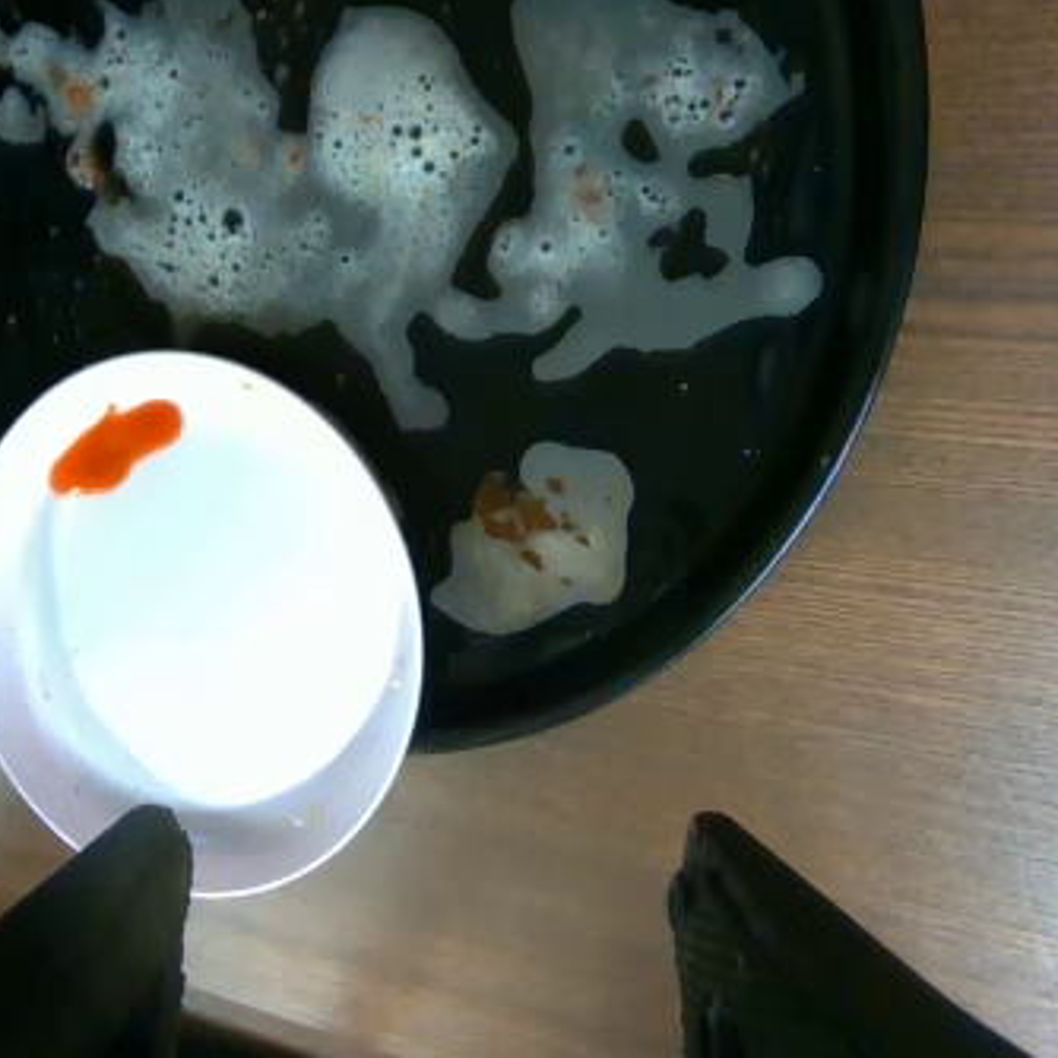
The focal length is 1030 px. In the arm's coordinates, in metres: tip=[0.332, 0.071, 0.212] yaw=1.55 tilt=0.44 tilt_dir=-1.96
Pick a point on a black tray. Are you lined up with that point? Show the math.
Black tray: at (733, 451)
Going straight down, the gripper lands at: (743, 421)
Offset right in the picture ≈ -0.002 m
Offset up in the picture ≈ -0.009 m
Picture right, in the arm's axes = (cos(yaw), sin(yaw)) = (cos(1.55), sin(1.55)) = (0.021, 1.000)
Picture up, in the arm's axes = (-sin(yaw), cos(yaw)) = (-1.000, 0.021)
Move = offset right × picture right + offset up × picture up = -0.002 × (0.021, 1.000) + (-0.009) × (-1.000, 0.021) = (0.009, -0.002) m
New position = tip + move = (0.332, 0.071) + (0.009, -0.002) = (0.341, 0.069) m
Length of the move = √(0.009² + (-0.002)²) = 0.009 m
Lined up (within 0.02 m)? 0.009 < 0.02, so yes
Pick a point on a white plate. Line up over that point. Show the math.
White plate: at (185, 603)
Going straight down, the gripper lands at: (743, 421)
Offset right in the picture ≈ -0.186 m
Offset up in the picture ≈ -0.083 m
Picture right, in the arm's axes = (cos(yaw), sin(yaw)) = (cos(1.55), sin(1.55)) = (0.021, 1.000)
Picture up, in the arm's axes = (-sin(yaw), cos(yaw)) = (-1.000, 0.021)
Move = offset right × picture right + offset up × picture up = -0.186 × (0.021, 1.000) + (-0.083) × (-1.000, 0.021) = (0.079, -0.188) m
New position = tip + move = (0.332, 0.071) + (0.079, -0.188) = (0.411, -0.117) m
Length of the move = √(0.079² + (-0.188)²) = 0.204 m
Lined up already (within 0.02 m)? 0.204 ≥ 0.02, so no
